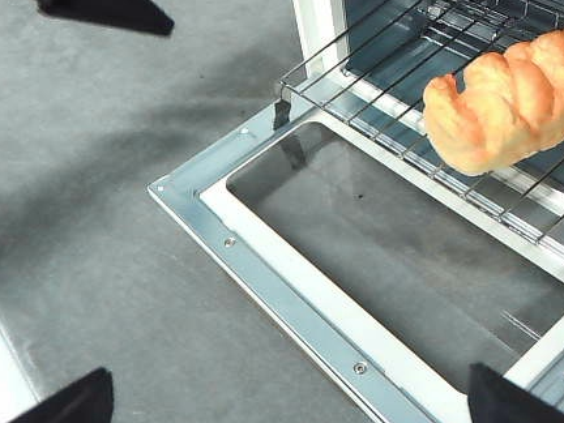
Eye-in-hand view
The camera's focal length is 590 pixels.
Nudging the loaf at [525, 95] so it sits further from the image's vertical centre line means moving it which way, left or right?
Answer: Right
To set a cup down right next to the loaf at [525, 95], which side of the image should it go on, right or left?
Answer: Right
